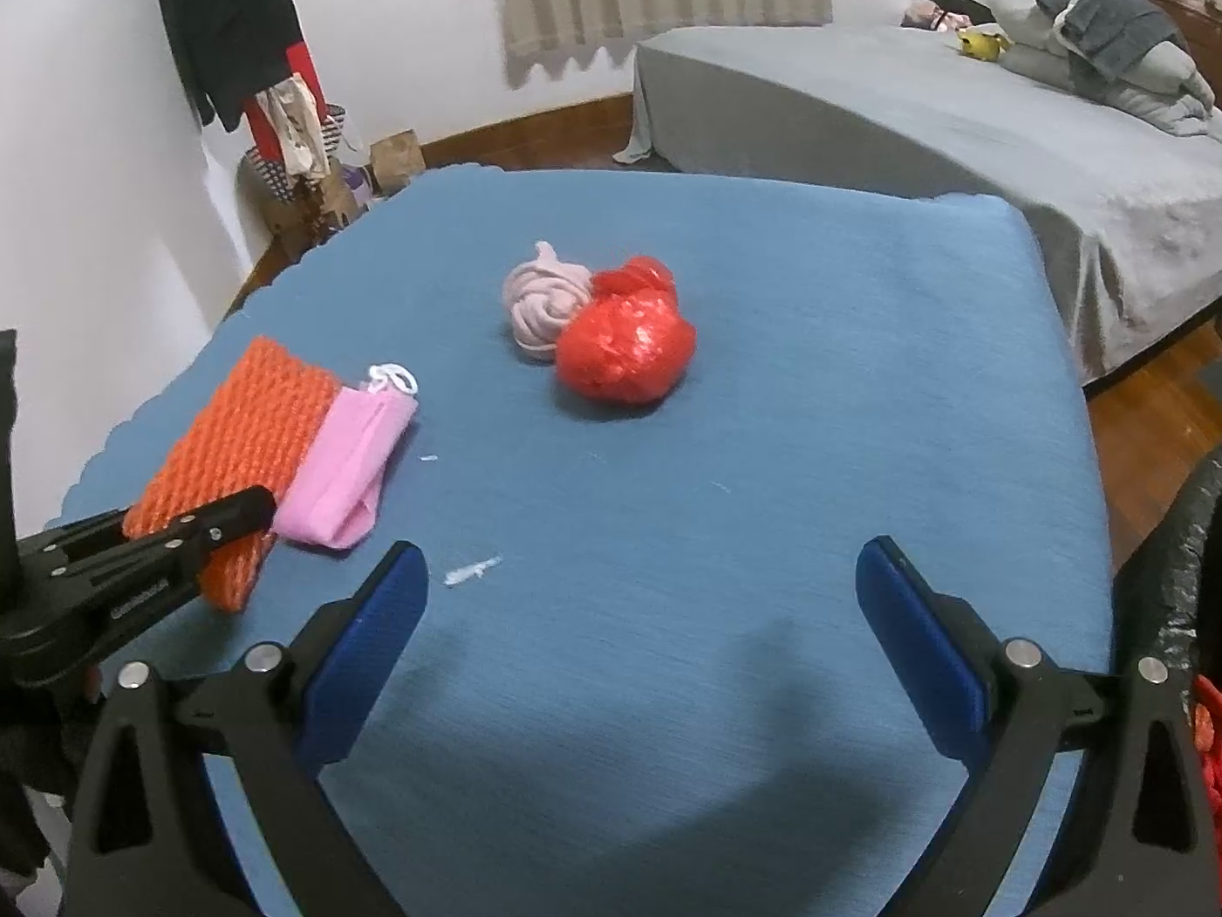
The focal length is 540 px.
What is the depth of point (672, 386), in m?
0.228
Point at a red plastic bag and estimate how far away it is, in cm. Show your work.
Position in the image: (629, 344)
Endpoints: (583, 308), (687, 364)
Size in pixels = √((687 − 583)² + (364 − 308)²) = 118 px
True size ≈ 4.7 cm
Distance from the camera = focal length × true size / size in pixels = 540 × 4.7 / 118 = 21.5 cm
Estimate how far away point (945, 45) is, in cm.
147.5
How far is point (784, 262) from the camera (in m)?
0.291
